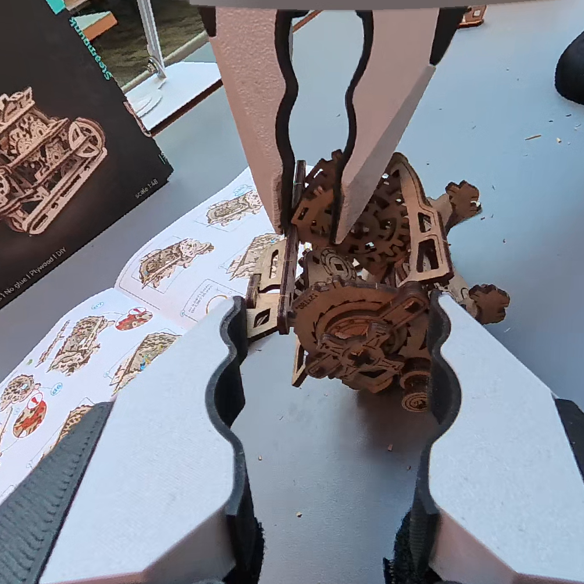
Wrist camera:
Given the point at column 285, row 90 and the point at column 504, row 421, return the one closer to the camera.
the point at column 504, row 421
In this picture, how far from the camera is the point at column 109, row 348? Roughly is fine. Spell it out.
twenty-eight centimetres
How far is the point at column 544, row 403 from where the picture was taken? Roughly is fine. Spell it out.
eight centimetres
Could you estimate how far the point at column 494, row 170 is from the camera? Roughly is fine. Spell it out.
twenty-seven centimetres
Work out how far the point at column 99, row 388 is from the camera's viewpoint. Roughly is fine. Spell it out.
twenty-six centimetres
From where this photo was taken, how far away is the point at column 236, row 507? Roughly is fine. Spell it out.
seven centimetres
